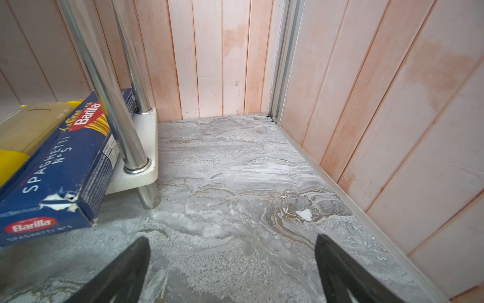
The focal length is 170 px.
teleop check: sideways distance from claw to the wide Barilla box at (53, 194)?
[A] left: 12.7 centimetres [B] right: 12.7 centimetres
[A]
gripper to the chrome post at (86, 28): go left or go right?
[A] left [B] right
[A]
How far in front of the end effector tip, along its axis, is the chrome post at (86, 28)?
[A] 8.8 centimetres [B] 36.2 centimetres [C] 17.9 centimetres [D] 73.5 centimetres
[A]
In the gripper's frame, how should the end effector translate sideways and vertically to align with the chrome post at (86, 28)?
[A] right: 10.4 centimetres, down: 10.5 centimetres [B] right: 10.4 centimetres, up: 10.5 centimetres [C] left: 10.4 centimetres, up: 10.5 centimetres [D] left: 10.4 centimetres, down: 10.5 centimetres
[C]
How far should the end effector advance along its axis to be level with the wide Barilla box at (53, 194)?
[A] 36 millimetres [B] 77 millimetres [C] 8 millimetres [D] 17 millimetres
[A]
